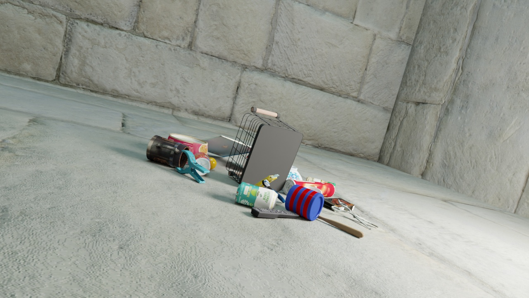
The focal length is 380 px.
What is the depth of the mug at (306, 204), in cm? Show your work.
Opposite edges: (286, 195), (321, 209)
Physical size parallel to the image plane ≈ 10.2 cm
Size in the image = sqrt((321 - 286)^2 + (209 - 195)^2) = 38 px
Depth = focal length * physical size / size in the image = 380 * 10.2 / 38 = 102.0 cm
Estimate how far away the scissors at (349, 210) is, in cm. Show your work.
Opposite edges: (334, 198), (376, 228)
Physical size parallel to the image plane ≈ 15.3 cm
Size in the image = sqrt((376 - 334)^2 + (228 - 198)^2) = 52 px
Depth = focal length * physical size / size in the image = 380 * 15.3 / 52 = 111.8 cm
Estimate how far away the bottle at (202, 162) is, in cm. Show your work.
Opposite edges: (199, 152), (204, 175)
Physical size parallel to the image plane ≈ 7.5 cm
Size in the image = sqrt((204 - 199)^2 + (175 - 152)^2) = 24 px
Depth = focal length * physical size / size in the image = 380 * 7.5 / 24 = 118.8 cm
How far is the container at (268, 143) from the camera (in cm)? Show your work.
Opposite edges: (276, 112), (250, 183)
Physical size parallel to the image plane ≈ 24.0 cm
Size in the image = sqrt((276 - 250)^2 + (183 - 112)^2) = 76 px
Depth = focal length * physical size / size in the image = 380 * 24.0 / 76 = 120.0 cm
